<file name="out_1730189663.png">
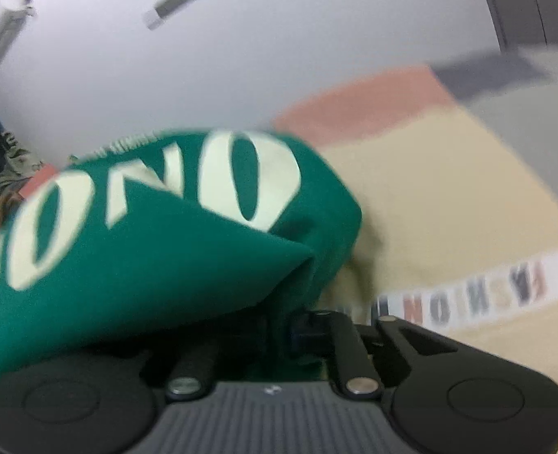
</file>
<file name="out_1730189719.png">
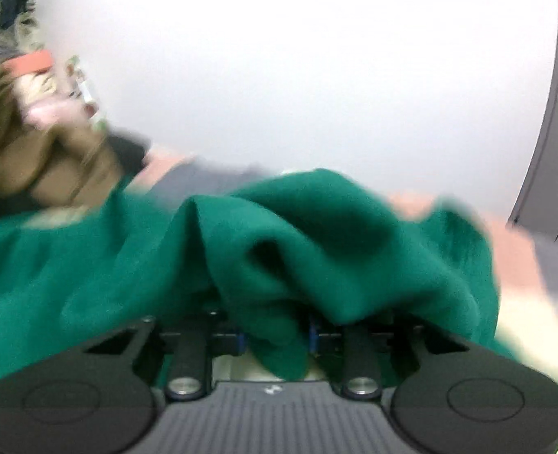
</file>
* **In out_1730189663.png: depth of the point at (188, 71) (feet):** 4.3
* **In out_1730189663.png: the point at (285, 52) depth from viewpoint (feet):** 4.1
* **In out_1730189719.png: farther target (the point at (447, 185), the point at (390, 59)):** point at (447, 185)
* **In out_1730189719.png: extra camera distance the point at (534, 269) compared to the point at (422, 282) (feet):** 0.7
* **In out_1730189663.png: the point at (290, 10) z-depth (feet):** 3.6
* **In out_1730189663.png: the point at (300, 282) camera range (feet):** 0.3
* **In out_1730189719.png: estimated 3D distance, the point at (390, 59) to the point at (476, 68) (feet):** 1.4
